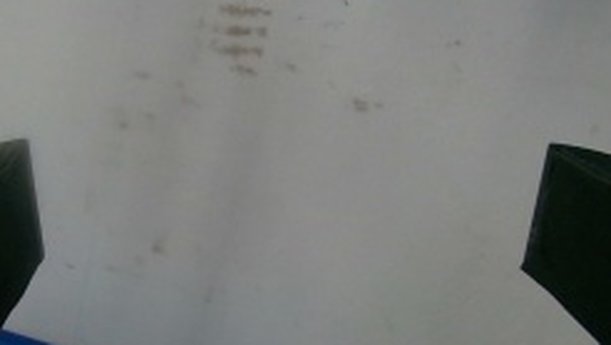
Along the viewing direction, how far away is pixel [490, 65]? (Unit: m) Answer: Roughly 0.302 meters from the viewpoint.
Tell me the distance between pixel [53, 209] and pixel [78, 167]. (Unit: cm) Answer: Around 3.1 centimeters, point to point.
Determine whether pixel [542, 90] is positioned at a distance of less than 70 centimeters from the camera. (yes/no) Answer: yes
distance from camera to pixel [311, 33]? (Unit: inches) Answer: The depth is 11.7 inches.
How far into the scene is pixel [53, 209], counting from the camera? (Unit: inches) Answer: Its depth is about 12.3 inches.
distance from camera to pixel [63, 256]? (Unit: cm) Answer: It's about 31.6 centimeters away.
